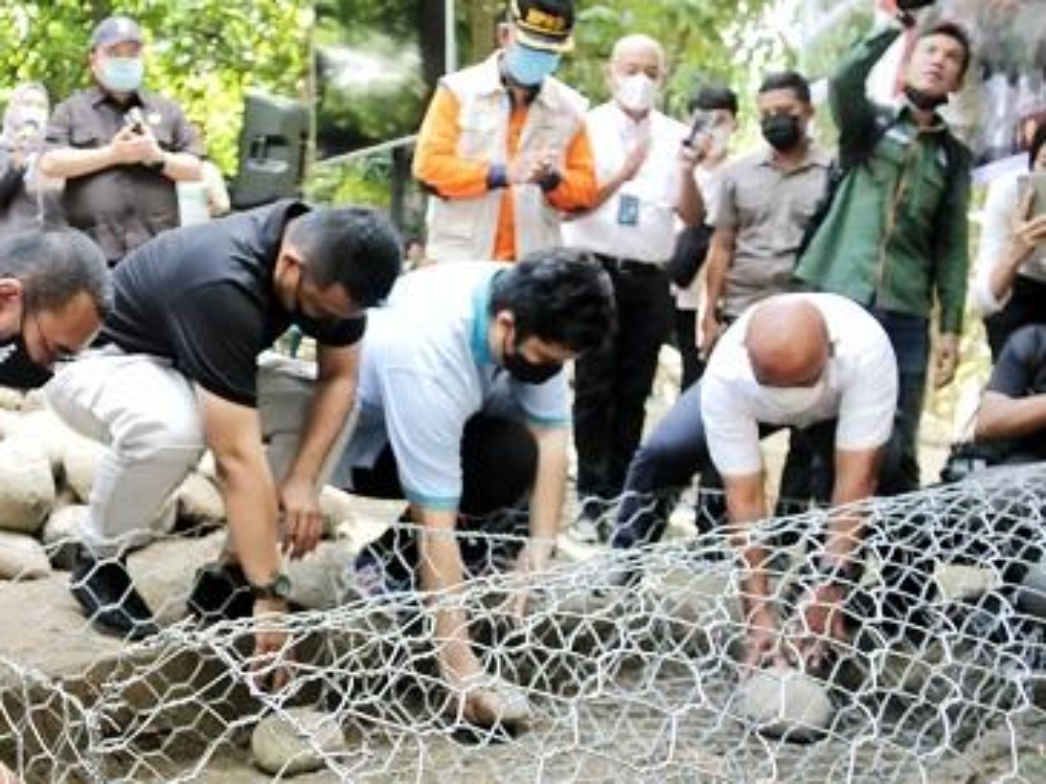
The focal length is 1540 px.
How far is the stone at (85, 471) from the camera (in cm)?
402.3
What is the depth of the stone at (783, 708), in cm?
301.0
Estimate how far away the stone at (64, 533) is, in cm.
375.4
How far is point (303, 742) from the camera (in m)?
2.920
